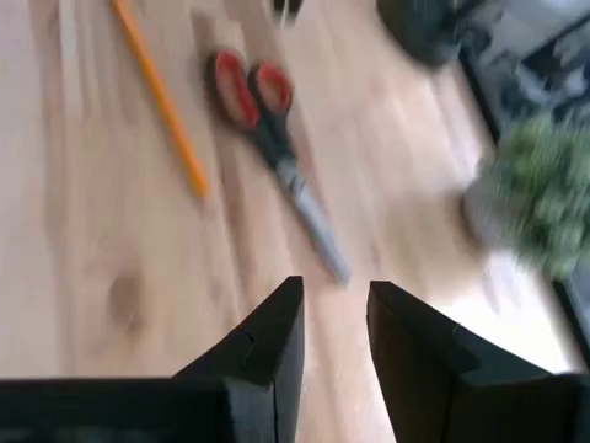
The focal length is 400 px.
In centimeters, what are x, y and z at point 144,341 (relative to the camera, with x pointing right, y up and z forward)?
(-7.7, -6.1, 20.4)

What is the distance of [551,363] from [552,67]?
3.248 meters

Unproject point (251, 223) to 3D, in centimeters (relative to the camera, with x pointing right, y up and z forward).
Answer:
(-2.9, -0.1, 26.8)

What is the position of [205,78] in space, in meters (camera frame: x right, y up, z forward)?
(-0.065, 0.105, 0.292)

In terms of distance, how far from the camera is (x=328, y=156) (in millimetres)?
336

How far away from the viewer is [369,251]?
32.1 cm

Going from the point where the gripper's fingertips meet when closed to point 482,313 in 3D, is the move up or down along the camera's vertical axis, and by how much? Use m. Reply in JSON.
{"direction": "down", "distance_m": 0.069}

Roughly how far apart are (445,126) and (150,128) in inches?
13.96

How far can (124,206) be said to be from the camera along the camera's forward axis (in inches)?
8.85

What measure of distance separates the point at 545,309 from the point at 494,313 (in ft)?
0.343

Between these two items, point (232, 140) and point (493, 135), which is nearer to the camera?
point (232, 140)

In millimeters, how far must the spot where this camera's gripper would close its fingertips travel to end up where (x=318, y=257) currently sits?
180

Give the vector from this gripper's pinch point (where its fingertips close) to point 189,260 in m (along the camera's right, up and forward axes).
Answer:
(-0.074, -0.004, 0.125)

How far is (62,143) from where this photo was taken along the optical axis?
8.56 inches

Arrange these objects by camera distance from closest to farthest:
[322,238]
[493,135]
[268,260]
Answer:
[268,260] → [322,238] → [493,135]

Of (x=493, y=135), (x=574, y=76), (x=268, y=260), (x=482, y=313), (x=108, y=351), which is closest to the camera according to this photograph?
(x=108, y=351)

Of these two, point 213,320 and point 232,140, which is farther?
point 232,140

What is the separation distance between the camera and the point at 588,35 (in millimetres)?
2748

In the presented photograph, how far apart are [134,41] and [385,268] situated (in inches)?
9.75

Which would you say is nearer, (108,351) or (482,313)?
(108,351)

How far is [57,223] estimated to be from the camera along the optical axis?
20.2 centimetres

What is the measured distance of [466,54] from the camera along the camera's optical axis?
0.556m

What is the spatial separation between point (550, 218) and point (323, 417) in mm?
238

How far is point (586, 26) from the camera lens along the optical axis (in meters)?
2.750

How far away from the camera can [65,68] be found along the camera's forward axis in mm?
235

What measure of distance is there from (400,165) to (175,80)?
22.3 centimetres

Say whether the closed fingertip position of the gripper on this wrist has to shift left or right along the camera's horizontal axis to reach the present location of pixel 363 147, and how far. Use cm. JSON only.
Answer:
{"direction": "right", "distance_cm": 5.1}
